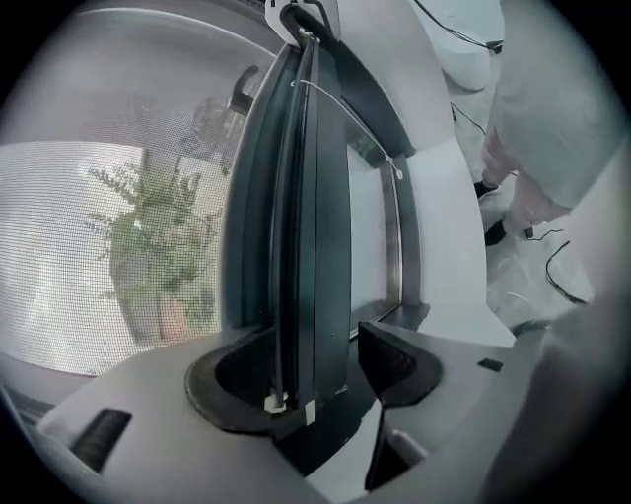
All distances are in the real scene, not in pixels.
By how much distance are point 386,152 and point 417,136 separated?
0.560ft

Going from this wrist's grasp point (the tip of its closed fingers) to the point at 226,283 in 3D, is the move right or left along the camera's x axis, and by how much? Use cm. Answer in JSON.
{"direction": "left", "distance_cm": 6.4}

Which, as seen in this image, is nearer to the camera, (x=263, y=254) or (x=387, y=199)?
(x=263, y=254)

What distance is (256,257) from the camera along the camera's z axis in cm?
9.3

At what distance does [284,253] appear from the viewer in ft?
0.322

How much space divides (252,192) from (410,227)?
2.326 feet

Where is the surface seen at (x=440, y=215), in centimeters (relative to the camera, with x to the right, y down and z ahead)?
(54.0, -16.6, 54.2)

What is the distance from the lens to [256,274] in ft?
0.302

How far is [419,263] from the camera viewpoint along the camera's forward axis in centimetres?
58.1

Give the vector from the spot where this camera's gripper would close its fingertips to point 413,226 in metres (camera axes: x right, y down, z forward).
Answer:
(0.429, -0.171, 0.500)

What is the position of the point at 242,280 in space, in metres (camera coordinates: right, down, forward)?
(-0.048, 0.017, 0.087)

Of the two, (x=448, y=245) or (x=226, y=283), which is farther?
(x=448, y=245)

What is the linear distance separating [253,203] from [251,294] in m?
0.060

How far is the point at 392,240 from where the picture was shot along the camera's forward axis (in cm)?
65.1

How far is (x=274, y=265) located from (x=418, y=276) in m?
0.675

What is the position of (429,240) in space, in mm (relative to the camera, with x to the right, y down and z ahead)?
(494, -53, 572)

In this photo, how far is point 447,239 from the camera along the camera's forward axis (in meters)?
0.518

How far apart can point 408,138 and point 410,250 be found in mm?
534

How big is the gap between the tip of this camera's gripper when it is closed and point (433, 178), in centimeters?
80.8

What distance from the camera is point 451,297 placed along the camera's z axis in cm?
47.8

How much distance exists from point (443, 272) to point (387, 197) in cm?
42.9

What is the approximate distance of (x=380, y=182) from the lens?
688 mm

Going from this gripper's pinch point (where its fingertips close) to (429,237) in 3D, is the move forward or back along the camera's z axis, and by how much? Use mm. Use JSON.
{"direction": "forward", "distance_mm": 463}

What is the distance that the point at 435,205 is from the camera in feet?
1.830

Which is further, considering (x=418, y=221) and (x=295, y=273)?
(x=418, y=221)
